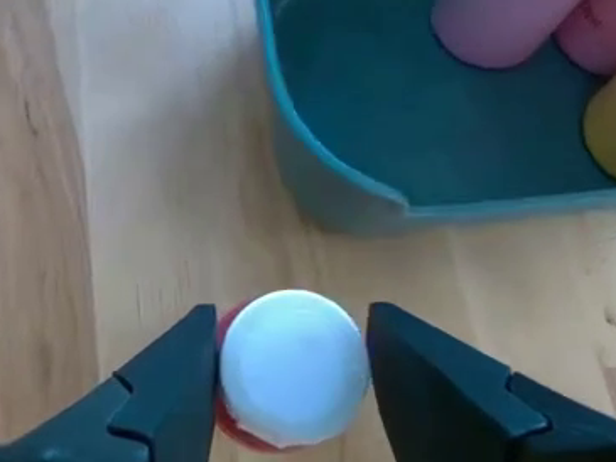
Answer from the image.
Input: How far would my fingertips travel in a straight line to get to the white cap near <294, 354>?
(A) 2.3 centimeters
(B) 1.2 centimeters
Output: (B)
